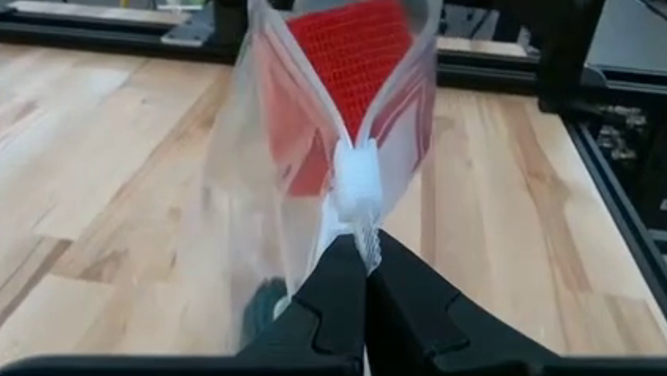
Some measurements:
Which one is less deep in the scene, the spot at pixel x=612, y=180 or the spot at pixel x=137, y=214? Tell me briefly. the spot at pixel x=137, y=214
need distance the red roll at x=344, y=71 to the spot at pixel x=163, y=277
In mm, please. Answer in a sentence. It comes to 227 millimetres.
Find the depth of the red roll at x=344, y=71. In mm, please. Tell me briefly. Approximately 128 millimetres.
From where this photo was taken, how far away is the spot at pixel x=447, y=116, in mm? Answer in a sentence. The camera is 529 millimetres from the spot at pixel x=447, y=116.
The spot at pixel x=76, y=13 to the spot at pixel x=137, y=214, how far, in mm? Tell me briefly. Just about 494 millimetres.
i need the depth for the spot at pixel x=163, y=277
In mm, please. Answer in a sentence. It's roughly 310 millimetres from the lens.
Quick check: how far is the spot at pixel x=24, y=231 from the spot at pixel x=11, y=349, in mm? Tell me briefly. Looks like 102 millimetres.
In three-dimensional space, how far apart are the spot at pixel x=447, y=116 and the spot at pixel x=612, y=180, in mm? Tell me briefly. Approximately 164 millimetres.
